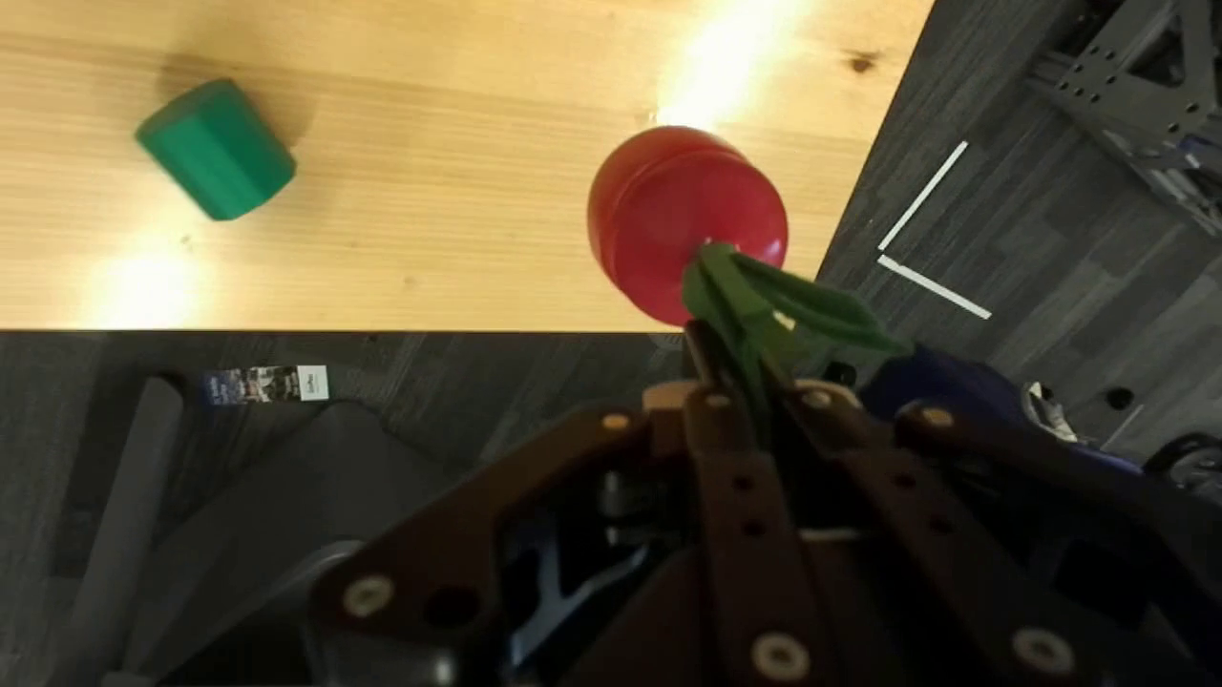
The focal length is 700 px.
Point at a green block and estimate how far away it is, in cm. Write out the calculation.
Pixel: (205, 136)
Endpoints: (178, 183), (259, 118)
Apparent span = √((259 - 178)² + (183 - 118)²) = 104 px
Physical span ≈ 3.7 cm
Distance from the camera = focal length × physical span / apparent span = 700 × 3.7 / 104 = 24.9 cm
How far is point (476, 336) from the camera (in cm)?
139.2
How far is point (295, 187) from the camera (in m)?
0.298
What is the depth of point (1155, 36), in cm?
136.9
